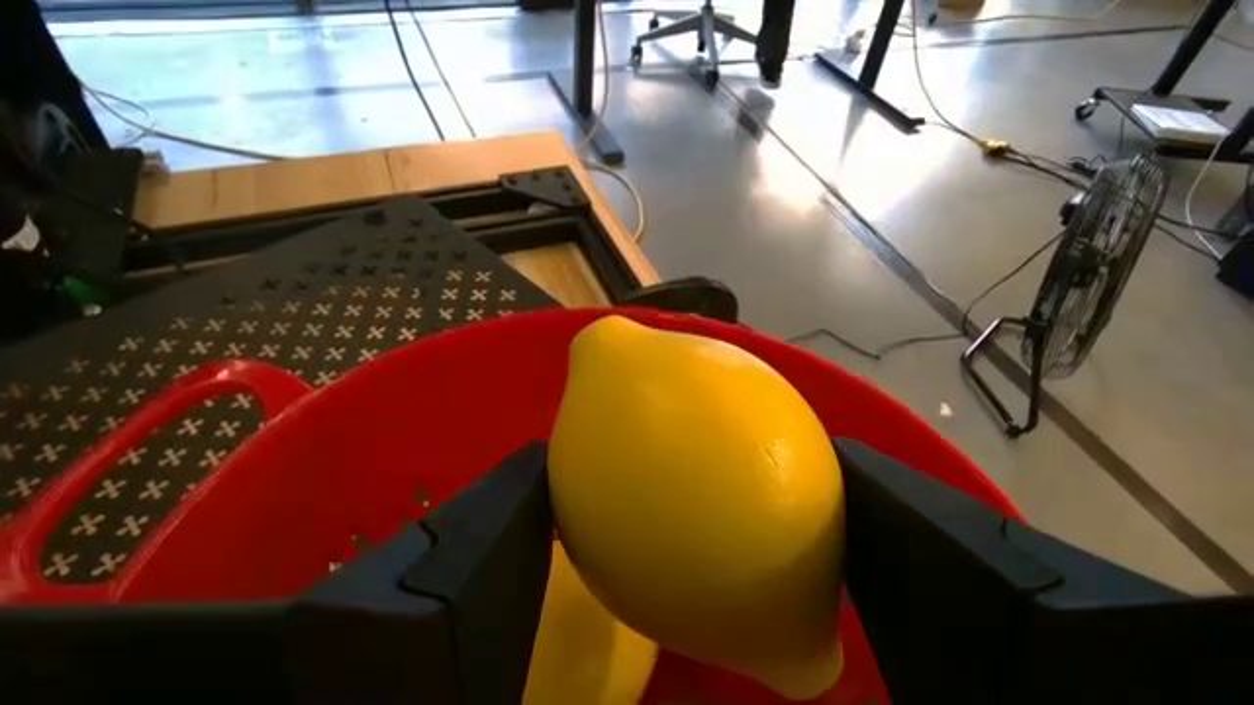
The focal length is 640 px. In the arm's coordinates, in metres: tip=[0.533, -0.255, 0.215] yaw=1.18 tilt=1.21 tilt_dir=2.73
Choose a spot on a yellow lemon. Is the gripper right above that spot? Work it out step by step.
Yellow lemon: pixel (698, 488)
Spot straight below the gripper: (702, 462)
Offset right in the picture: about -0.004 m
Offset up in the picture: about -0.021 m
Picture right, in the arm's axes = (cos(yaw), sin(yaw)) = (cos(1.18), sin(1.18)) = (0.381, 0.925)
Picture up, in the arm's axes = (-sin(yaw), cos(yaw)) = (-0.925, 0.381)
Move = offset right * picture right + offset up * picture up = -0.004 * (0.381, 0.925) + (-0.021) * (-0.925, 0.381) = (0.018, -0.012) m
Goal = tip + move = (0.533, -0.255) + (0.018, -0.012) = (0.551, -0.267) m
Distance to move = sqrt(0.018^2 + (-0.012)^2) = 0.022 m
Lined up (within 0.02 m)? 0.022 >= 0.02, so no
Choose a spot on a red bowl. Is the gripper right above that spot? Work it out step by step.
Red bowl: pixel (294, 488)
Spot straight below the gripper: (702, 462)
Offset right in the picture: about -0.074 m
Offset up in the picture: about 0.002 m
Picture right, in the arm's axes = (cos(yaw), sin(yaw)) = (cos(1.18), sin(1.18)) = (0.381, 0.925)
Picture up, in the arm's axes = (-sin(yaw), cos(yaw)) = (-0.925, 0.381)
Move = offset right * picture right + offset up * picture up = -0.074 * (0.381, 0.925) + 0.002 * (-0.925, 0.381) = (-0.030, -0.068) m
Goal = tip + move = (0.533, -0.255) + (-0.030, -0.068) = (0.503, -0.323) m
Distance to move = sqrt((-0.030)^2 + (-0.068)^2) = 0.074 m
Lined up (within 0.02 m)? 0.074 >= 0.02, so no
